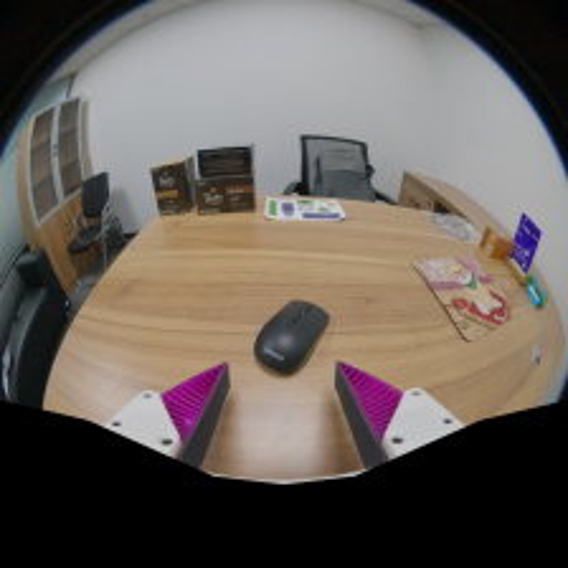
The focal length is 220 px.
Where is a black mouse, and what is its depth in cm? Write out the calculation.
Pixel: (285, 341)
Edges: (270, 321), (310, 348)
Size in the image = √((310 − 270)² + (348 − 321)²) = 48 px
True size ≈ 5.3 cm
Distance = focal length × true size / size in the image = 220 × 5.3 / 48 = 24.3 cm
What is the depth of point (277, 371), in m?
0.223
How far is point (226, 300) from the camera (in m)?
0.309
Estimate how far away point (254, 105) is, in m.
1.176
